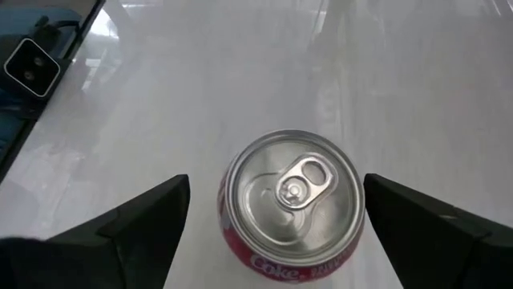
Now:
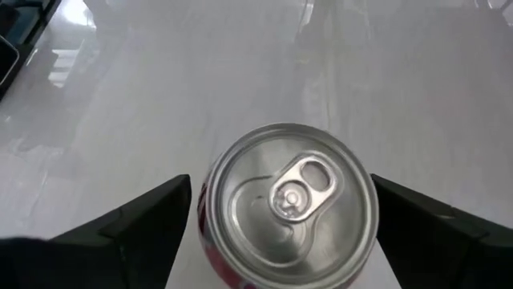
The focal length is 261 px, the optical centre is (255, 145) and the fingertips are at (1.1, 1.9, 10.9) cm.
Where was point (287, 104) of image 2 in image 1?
[301, 108]
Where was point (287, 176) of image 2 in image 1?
[290, 173]
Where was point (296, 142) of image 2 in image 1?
[299, 145]
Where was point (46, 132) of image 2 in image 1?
[77, 136]
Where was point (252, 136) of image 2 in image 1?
[262, 140]
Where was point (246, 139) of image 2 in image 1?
[257, 142]
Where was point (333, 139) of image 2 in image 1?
[330, 143]
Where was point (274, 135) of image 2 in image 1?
[281, 139]
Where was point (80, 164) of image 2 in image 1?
[101, 166]
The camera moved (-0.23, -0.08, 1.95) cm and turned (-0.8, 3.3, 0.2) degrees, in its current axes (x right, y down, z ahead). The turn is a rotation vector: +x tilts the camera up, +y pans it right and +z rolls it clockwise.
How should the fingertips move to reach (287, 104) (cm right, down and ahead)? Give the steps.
In image 1: (301, 108)
Lens distortion: small
Without the rotation = (301, 108) rotated by (0.8, -3.3, -0.2) degrees = (286, 104)
Disparity in x = 286 - 287 = -1 px, too small to triangulate
Depth by eye: about 24.5 cm
Right of the camera = (x - centre x) * depth / focal length = (287 - 255) * 24.5 / 261 = 3.0 cm
Down from the camera = (y - centre y) * depth / focal length = (104 - 145) * 24.5 / 261 = -3.8 cm
Offset = (right, down, depth) - fingertips = (3.0, -3.8, 24.5) - (1.1, 1.9, 10.9) = (1.9, -5.7, 13.6) cm
Between the fingers? no
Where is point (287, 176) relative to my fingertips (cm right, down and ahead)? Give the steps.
In image 1: (290, 173)
Lens distortion: small
Without the rotation = (290, 173) rotated by (0.8, -3.3, -0.2) degrees = (275, 169)
Disparity in x = 275 - 287 = -12 px
Pixels from centre = 275 - 255 = 20 px
Depth = (focal length * move right - pixels from centre * move ahead) / disparity = (261 * (-0.23) - 20 * 1.95) / (-12) = (-60.03 - 39) / (-12) = -99.03 / (-12) = 8.3 cm
Right of the camera = (x - centre x) * depth / focal length = (287 - 255) * 8.3 / 261 = 1.0 cm
Down from the camera = (y - centre y) * depth / focal length = (176 - 145) * 8.3 / 261 = 1.0 cm
Offset = (right, down, depth) - fingertips = (1.0, 1.0, 8.3) - (1.1, 1.9, 10.9) = (-0.1, -0.9, -2.6) cm
Between the fingers? maybe
